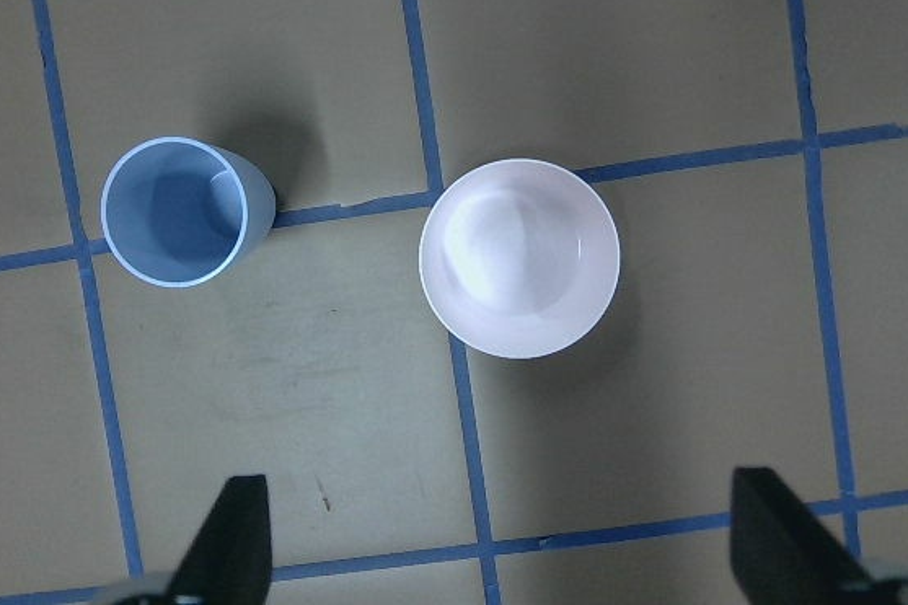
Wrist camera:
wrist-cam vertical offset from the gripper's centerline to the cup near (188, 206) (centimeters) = up 3
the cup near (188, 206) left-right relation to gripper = left
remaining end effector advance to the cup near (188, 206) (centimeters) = 33
